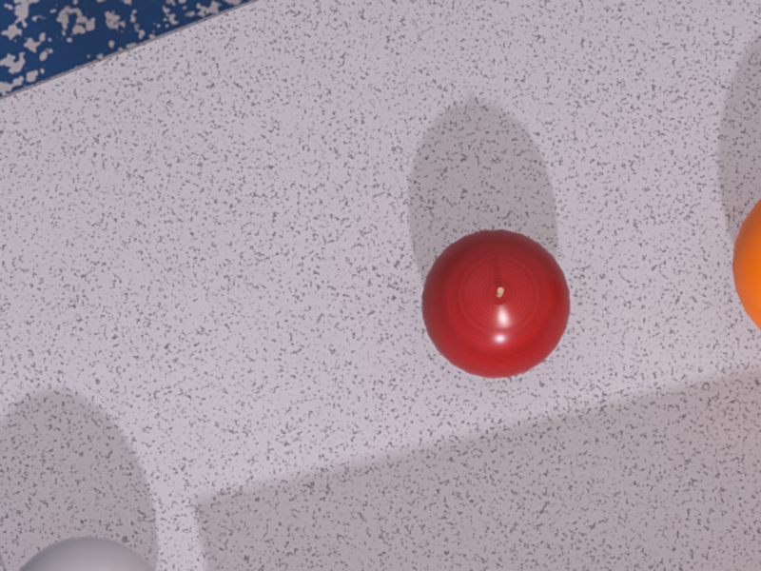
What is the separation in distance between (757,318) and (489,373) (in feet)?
0.366

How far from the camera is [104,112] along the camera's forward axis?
36.59 inches

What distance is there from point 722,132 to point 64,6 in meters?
0.918

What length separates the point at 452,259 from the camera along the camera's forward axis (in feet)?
2.861

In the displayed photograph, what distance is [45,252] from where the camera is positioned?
920 millimetres

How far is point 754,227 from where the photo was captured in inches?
34.22

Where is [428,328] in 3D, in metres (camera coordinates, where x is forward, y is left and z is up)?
(0.881, -0.020, -0.018)

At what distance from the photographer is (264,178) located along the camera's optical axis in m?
0.925

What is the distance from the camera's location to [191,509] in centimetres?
90.4

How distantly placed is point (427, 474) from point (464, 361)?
0.199ft

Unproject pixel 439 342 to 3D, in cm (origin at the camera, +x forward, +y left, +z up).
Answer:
(87.7, -2.4, -2.3)

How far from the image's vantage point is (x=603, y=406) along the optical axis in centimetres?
91.0

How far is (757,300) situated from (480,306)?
0.112 metres

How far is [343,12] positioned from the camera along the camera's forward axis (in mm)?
936

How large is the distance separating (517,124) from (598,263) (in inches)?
2.75

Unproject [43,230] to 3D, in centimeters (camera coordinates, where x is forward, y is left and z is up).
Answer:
(92.2, 14.5, 2.3)

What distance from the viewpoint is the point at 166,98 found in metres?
0.930
